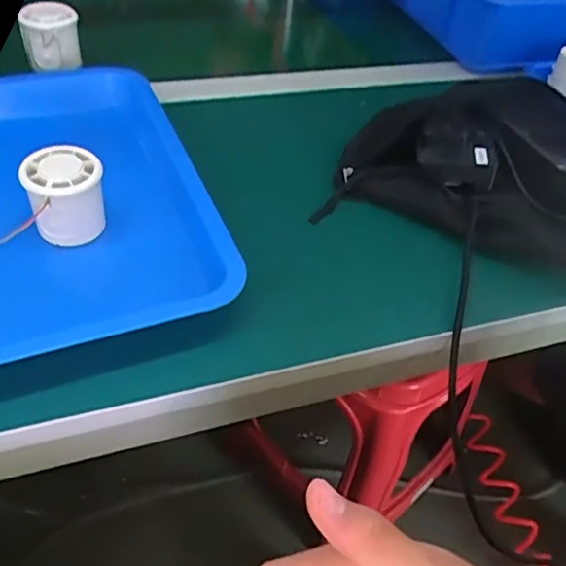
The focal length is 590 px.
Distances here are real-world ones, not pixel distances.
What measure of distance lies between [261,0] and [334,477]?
38.77 inches

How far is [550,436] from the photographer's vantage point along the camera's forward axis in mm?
1117

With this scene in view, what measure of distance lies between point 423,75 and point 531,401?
0.64 m

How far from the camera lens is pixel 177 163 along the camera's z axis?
1.637 ft

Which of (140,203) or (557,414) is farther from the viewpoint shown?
(557,414)

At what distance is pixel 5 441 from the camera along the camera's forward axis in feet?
1.20

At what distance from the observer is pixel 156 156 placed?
21.00 inches

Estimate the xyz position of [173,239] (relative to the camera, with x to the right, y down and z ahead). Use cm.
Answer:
(-9.0, -3.5, 48.5)

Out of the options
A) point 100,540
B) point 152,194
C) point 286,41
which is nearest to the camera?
point 152,194

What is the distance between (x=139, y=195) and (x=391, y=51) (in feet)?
2.29

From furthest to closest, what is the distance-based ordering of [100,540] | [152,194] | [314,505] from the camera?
[100,540] > [152,194] > [314,505]

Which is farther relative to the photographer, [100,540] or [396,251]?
[100,540]

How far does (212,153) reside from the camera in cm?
69.0

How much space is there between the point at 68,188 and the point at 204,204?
0.10 metres

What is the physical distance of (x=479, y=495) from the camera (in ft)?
3.59

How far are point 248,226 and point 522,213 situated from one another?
28.2cm

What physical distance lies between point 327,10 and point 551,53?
538 millimetres

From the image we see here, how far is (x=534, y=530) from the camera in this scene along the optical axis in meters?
0.99

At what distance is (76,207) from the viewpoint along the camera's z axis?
1.461 feet

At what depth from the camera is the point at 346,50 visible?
114.7cm

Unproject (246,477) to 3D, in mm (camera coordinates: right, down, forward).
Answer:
(-62, 331, 1010)

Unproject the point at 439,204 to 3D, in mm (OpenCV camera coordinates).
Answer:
(138, -69, 524)

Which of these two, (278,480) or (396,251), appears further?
(278,480)
